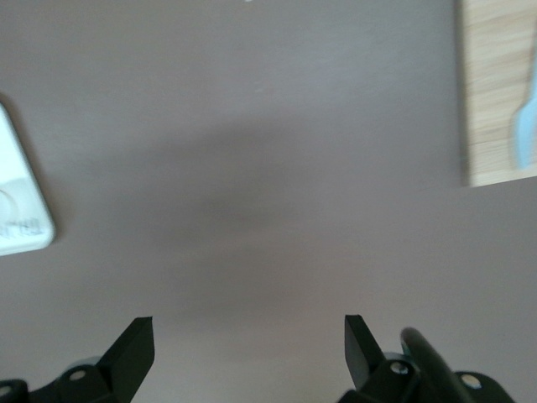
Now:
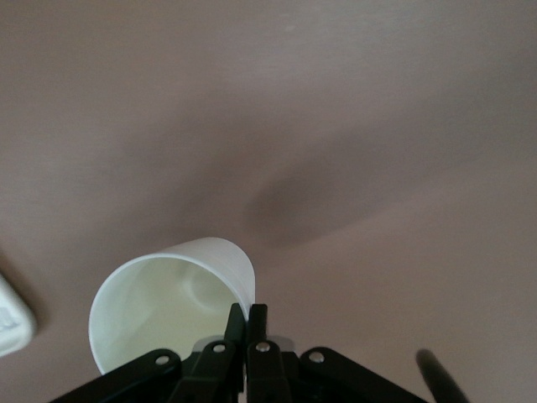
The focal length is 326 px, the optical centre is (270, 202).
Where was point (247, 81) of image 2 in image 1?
[228, 111]
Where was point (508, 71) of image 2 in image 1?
[379, 143]
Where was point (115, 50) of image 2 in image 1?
[155, 75]
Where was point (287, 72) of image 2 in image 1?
[253, 112]
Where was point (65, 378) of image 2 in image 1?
[60, 277]
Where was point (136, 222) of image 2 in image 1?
[140, 180]
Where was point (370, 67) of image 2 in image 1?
[301, 121]
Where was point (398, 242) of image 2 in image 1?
[302, 232]
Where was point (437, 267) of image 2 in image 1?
[324, 254]
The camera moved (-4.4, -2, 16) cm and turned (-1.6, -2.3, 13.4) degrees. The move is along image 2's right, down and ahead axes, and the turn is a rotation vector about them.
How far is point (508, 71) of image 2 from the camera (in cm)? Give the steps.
Match in image 1: (379, 143)
Lens distortion: small
With the camera's turn undone = (379, 143) rotated by (1.6, 2.3, -13.4) degrees = (376, 107)
Shift in x = 376 − 508 = -132 px
Pixels from centre = 376 − 270 = 106 px
Depth = (focal length × move right − pixels from centre × move ahead) / shift = (326 × (-4.4) − 106 × 16) / (-132) = (-1434.4 − 1696) / (-132) = -3130.4 / (-132) = 23.7 cm
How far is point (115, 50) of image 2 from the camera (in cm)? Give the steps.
Match in image 1: (155, 75)
Lens distortion: small
With the camera's turn undone = (155, 75) rotated by (1.6, 2.3, -13.4) degrees = (141, 95)
Shift in y = 95 − 50 = 45 px
Pixels from centre = 95 − 202 = -107 px
Depth = (focal length × move down − pixels from centre × move ahead) / shift = (326 × (-2) − (-107) × 16) / 45 = (-652 − (-1712)) / 45 = 1060 / 45 = 23.6 cm
